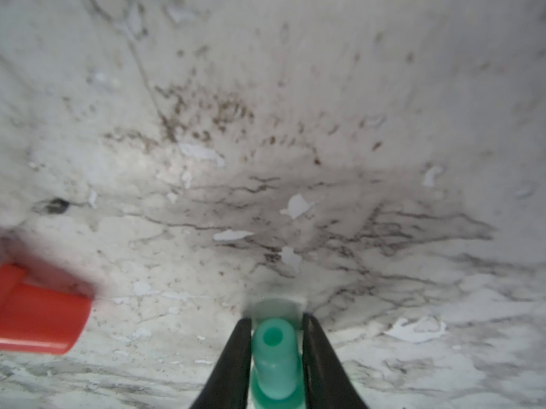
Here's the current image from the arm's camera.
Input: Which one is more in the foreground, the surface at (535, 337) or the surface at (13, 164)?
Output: the surface at (13, 164)
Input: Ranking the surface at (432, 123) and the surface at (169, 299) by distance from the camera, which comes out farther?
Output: the surface at (169, 299)
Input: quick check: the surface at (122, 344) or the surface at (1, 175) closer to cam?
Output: the surface at (1, 175)
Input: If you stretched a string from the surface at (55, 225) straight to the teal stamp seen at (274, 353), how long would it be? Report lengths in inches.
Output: 3.1 inches
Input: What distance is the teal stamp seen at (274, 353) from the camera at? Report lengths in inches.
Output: 3.0 inches
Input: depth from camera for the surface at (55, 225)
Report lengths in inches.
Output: 2.8 inches
